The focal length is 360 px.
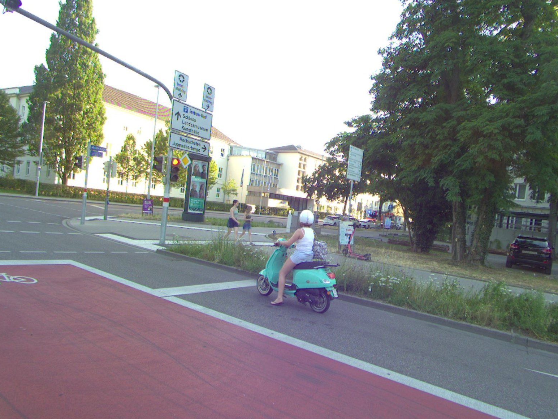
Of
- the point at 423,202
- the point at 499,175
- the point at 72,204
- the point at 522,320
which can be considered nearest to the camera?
the point at 522,320

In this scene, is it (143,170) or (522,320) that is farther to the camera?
(143,170)

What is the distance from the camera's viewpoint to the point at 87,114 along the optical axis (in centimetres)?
3904

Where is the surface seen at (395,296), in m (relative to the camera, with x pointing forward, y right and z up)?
(7.24, 2.41, -1.74)

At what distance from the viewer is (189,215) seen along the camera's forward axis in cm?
2433

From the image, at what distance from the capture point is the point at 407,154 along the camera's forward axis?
1625 centimetres

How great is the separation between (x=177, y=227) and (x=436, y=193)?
1424 cm

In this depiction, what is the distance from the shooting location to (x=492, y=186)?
13669 millimetres

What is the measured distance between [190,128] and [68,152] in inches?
1386

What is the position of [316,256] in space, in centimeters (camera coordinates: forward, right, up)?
(651, 69, -83)

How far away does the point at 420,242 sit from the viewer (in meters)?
20.0

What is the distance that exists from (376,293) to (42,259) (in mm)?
7273

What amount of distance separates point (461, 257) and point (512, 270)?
2.33 meters

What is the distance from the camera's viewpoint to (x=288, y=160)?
79808mm

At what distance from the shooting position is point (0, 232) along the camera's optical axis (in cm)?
1120

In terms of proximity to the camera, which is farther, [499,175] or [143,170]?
[143,170]

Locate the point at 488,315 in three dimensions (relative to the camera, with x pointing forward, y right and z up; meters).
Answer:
(6.30, 3.84, -1.86)

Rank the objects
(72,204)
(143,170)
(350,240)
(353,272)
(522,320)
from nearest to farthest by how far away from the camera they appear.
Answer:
(522,320) → (353,272) → (350,240) → (72,204) → (143,170)

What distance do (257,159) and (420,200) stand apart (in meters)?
58.6

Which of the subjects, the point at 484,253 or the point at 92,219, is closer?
the point at 484,253

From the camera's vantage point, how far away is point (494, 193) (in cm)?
1445

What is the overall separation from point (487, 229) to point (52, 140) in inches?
1599

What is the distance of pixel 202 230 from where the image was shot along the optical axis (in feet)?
63.8
